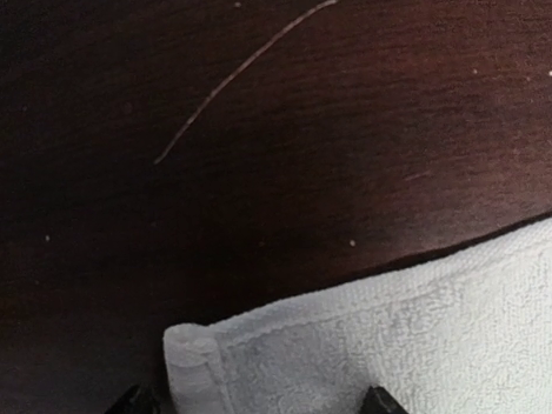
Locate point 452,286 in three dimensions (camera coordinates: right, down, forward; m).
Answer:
(0.044, 0.019, 0.090)

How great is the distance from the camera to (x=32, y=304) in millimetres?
96

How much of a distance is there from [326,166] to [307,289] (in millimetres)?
29

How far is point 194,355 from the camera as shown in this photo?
9.5 centimetres

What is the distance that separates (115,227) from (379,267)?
6.4cm

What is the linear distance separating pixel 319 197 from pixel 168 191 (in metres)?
0.034

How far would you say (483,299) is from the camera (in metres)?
0.090

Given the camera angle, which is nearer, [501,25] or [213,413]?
[501,25]

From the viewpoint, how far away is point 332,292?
91 mm

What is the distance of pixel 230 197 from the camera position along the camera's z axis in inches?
3.47

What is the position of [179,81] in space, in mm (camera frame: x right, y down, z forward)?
(-21, -28, 84)

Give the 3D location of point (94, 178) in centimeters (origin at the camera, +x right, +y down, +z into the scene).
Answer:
(-4.4, -0.7, 8.9)

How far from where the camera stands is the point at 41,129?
3.42 inches

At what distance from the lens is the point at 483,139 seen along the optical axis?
0.083 metres

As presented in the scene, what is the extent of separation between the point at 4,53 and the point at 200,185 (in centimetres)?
6.7

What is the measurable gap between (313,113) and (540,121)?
5.7cm

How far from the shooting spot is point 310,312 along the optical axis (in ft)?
0.305

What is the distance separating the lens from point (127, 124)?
3.39 inches

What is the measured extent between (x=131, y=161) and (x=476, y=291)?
90 millimetres
